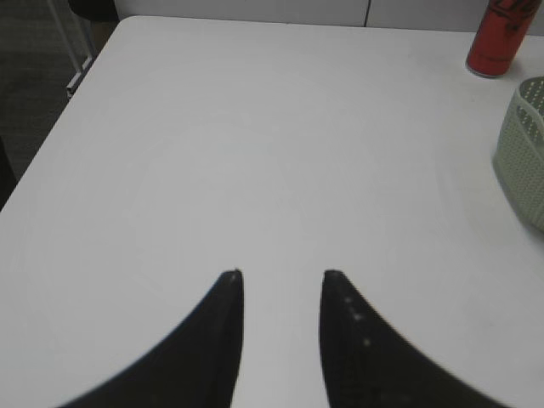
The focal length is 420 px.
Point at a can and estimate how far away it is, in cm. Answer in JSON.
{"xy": [501, 38], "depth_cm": 55.6}
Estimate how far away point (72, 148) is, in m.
0.503
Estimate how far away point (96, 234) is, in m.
0.417
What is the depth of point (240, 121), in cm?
52.8
